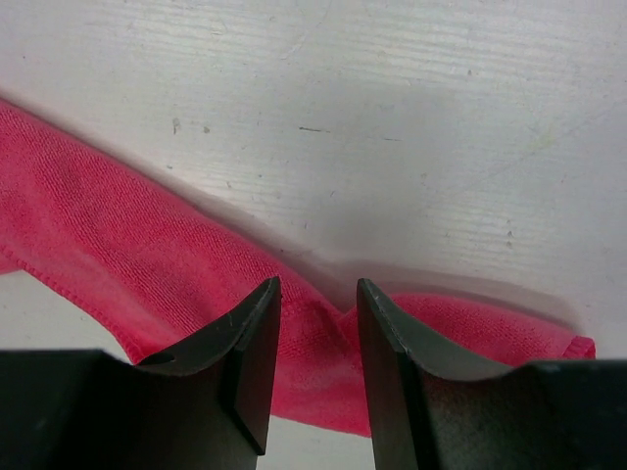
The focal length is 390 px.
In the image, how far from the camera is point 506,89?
0.145 m

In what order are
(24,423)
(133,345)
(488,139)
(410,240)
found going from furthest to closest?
(133,345), (410,240), (488,139), (24,423)

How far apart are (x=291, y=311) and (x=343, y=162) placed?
0.068 meters

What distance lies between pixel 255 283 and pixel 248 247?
1.7 cm

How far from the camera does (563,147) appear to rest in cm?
14.8

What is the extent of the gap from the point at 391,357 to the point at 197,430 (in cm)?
4.0

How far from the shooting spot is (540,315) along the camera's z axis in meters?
0.173

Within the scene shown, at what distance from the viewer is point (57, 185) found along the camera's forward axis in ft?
0.583

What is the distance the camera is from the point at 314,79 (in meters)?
0.157

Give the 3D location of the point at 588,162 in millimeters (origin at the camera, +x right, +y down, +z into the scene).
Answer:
(104, -31, 148)

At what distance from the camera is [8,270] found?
0.195 meters

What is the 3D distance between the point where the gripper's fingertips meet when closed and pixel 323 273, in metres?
0.037

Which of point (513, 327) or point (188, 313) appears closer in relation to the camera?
point (513, 327)

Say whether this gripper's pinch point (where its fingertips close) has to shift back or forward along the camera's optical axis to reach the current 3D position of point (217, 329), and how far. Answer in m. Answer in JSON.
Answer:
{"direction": "back", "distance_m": 0.057}

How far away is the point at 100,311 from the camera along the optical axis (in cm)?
19.9

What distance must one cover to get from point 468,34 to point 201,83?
4.32 inches

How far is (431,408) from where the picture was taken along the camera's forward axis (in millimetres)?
51

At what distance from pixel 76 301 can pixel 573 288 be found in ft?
0.778

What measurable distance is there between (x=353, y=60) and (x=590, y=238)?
12.1 centimetres

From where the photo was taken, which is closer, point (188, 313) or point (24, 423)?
point (24, 423)

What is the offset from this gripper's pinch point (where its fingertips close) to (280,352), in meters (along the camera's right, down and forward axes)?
(-0.016, 0.030, 0.017)

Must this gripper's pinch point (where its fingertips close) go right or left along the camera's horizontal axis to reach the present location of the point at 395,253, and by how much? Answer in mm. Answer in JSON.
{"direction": "right", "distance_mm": 35}

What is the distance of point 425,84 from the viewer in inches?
5.90

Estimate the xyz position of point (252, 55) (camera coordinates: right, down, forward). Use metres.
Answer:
(-0.029, -0.077, 0.158)

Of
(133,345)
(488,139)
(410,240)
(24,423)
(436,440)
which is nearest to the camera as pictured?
(24,423)

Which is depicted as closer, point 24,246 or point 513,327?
point 513,327

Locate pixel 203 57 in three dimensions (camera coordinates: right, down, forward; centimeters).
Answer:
(-5.0, -7.8, 16.2)
